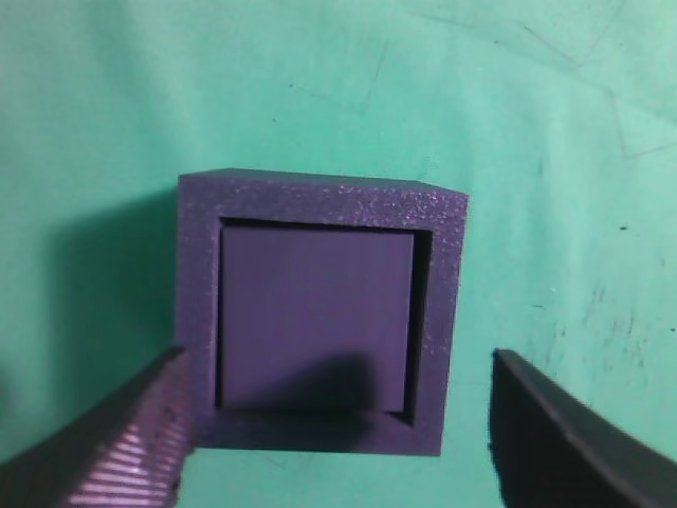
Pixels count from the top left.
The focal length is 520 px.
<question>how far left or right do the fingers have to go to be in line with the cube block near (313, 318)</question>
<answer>Maybe 0.6 centimetres to the left.</answer>
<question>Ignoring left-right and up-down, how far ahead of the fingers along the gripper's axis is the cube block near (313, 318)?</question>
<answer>3.1 centimetres more.</answer>
